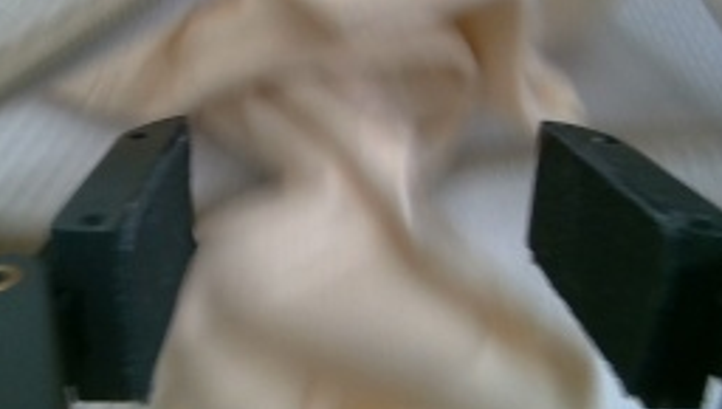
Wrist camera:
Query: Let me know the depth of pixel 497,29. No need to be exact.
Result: 6 inches
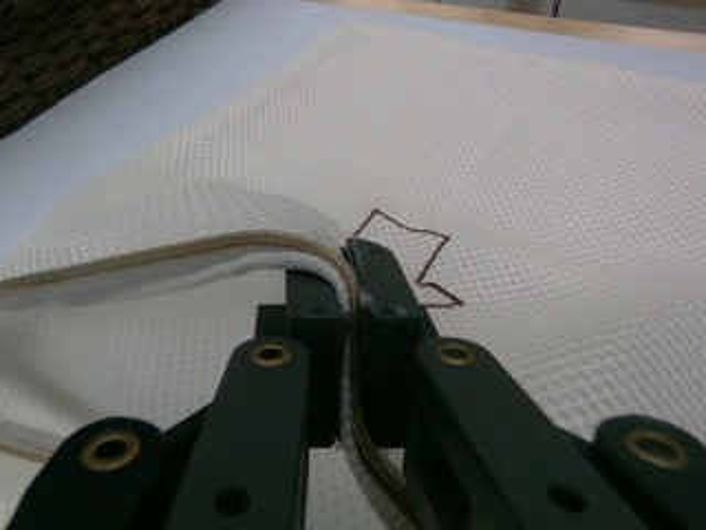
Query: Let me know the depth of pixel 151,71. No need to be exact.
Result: 13 inches
